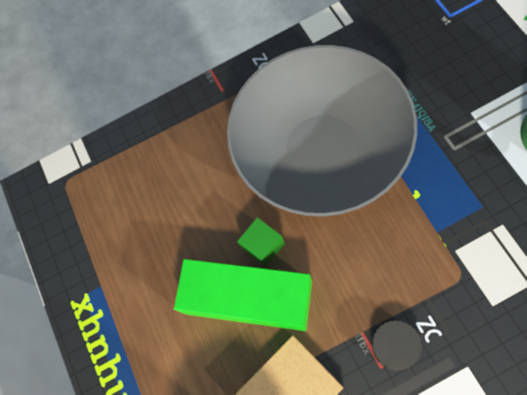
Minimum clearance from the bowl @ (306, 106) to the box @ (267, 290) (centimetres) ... 5.6
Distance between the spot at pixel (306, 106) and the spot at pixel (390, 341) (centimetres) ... 27.4
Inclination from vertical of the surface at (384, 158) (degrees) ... 48
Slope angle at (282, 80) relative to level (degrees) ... 55
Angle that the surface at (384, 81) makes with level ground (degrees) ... 66
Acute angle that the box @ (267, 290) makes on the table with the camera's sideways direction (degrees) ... 8
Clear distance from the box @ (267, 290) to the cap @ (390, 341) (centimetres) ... 6.5
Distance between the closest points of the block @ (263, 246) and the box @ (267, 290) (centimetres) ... 0.9
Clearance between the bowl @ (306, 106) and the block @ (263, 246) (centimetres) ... 2.2
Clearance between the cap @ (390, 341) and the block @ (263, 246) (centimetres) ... 12.8
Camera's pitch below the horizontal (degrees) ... 69
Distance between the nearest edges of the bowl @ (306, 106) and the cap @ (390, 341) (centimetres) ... 11.1
